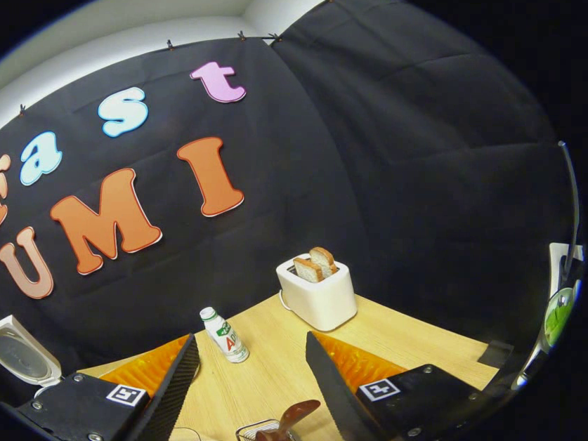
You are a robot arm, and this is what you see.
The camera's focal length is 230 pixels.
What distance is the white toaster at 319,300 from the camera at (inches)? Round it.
about 18in

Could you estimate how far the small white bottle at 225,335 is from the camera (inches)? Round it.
about 17in

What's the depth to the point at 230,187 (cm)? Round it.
about 81cm

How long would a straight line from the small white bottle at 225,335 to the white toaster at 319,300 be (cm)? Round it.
about 23cm

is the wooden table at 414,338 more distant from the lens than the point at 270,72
no

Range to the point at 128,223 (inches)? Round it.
about 25in

